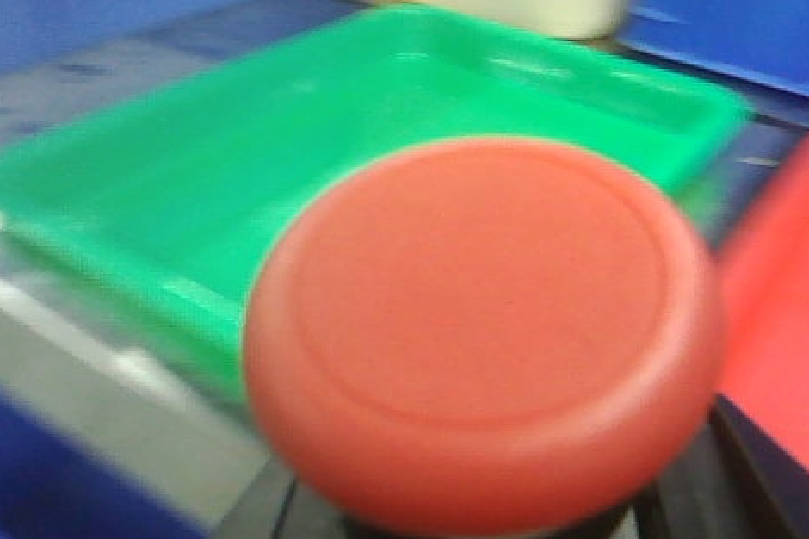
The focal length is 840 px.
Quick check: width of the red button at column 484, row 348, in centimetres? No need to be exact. About 4 cm.
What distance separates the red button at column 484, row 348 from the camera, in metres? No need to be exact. About 0.07 m.
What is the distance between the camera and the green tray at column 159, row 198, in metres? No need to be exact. About 0.41 m.
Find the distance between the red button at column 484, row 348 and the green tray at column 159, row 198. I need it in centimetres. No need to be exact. About 38 cm.
